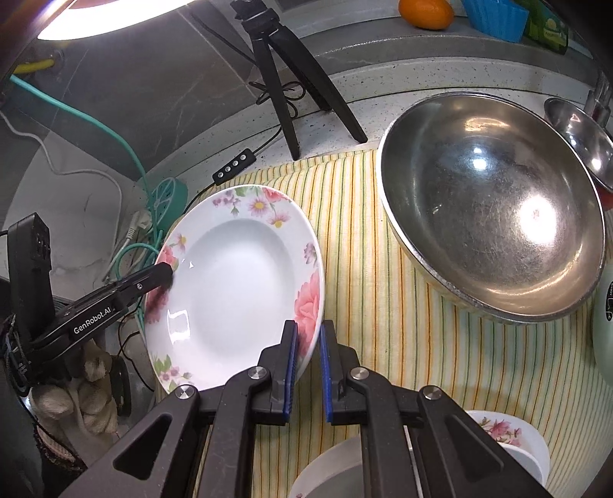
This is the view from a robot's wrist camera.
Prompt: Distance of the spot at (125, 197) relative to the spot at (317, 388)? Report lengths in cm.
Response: It comes to 53 centimetres.

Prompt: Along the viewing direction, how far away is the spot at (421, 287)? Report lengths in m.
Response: 0.15 metres or so.

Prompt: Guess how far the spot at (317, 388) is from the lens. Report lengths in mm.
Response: That's 157 millimetres.

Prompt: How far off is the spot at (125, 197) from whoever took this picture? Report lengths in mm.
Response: About 394 millimetres.

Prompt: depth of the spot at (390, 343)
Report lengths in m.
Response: Depth: 0.15 metres.

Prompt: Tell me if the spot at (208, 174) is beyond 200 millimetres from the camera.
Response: Yes

